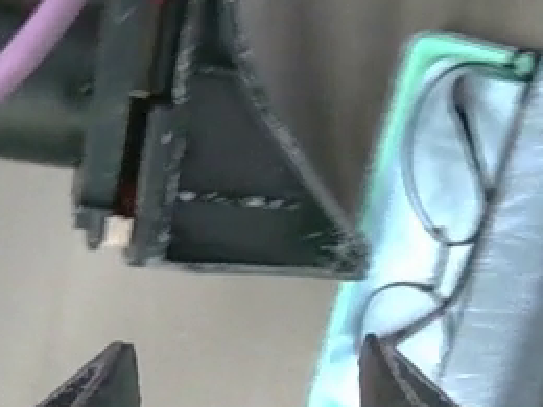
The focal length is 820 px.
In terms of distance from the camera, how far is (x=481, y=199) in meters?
0.268

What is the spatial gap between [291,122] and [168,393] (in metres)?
0.143

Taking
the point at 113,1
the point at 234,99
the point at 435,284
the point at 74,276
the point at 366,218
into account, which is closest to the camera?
the point at 113,1

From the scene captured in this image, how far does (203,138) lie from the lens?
25.8 cm

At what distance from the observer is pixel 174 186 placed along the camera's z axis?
24.6cm

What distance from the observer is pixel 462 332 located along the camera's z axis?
260 millimetres

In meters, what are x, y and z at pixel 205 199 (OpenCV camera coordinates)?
(-0.021, -0.001, 0.262)

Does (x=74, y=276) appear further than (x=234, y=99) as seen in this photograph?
Yes

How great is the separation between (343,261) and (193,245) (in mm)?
55

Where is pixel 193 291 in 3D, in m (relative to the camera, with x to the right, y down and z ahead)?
(-0.036, 0.040, 0.371)

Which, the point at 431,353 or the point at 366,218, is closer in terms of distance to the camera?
the point at 431,353

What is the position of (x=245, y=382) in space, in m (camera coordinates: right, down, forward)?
(-0.011, 0.079, 0.356)

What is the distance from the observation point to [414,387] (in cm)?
11.8

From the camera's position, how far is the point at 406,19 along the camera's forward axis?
12.08 inches

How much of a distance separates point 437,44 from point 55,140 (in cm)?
13.0

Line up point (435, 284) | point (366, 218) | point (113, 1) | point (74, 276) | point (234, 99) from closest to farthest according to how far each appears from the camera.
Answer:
point (113, 1)
point (234, 99)
point (435, 284)
point (366, 218)
point (74, 276)

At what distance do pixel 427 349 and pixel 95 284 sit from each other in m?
0.190

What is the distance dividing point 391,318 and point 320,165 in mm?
72

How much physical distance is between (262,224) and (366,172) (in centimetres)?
6.5

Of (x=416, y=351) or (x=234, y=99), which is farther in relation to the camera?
(x=416, y=351)

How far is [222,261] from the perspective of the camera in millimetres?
266

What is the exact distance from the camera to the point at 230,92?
0.257 meters

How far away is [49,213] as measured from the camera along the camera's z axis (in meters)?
0.422
